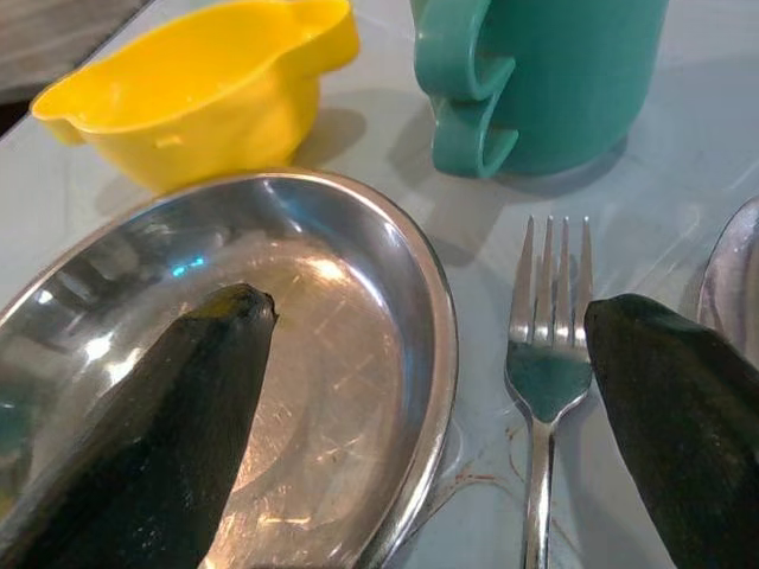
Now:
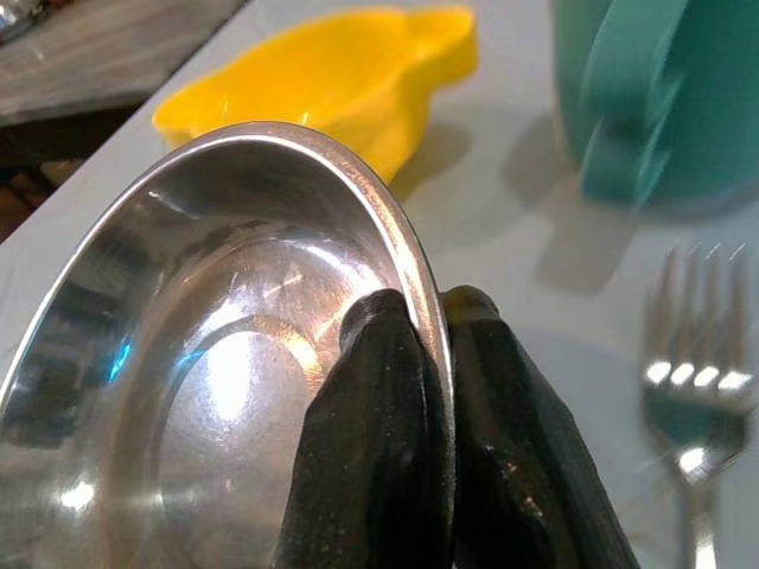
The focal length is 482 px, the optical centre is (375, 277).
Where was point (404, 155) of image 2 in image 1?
[293, 140]
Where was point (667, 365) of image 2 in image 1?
[528, 324]
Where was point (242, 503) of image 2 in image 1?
hidden
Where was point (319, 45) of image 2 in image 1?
[210, 32]
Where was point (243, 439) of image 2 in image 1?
hidden
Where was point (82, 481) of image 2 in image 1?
out of view
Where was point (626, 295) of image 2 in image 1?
[494, 263]
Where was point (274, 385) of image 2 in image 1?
hidden
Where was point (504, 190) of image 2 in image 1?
[394, 171]
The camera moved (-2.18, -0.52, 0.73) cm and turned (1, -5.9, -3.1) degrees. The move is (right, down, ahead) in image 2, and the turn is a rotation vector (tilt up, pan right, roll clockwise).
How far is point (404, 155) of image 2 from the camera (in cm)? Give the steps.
Same point in image 1: (293, 140)
Lens distortion: small
With the camera's turn undone = (293, 140) rotated by (-1, 5.9, 3.1) degrees = (351, 148)
Shift in x = 351 - 404 = -53 px
Pixels from centre = 351 - 375 = -24 px
Depth = (focal length · move right - pixels from centre · move ahead) / shift = (482 · (-2.18) - (-24) · 0.73) / (-53) = (-1050.76 - (-17.52)) / (-53) = -1033.24 / (-53) = 19.5 cm
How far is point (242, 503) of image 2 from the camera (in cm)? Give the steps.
Same point in image 1: hidden, so can't triangulate
Estimated depth ≈ 12.7 cm
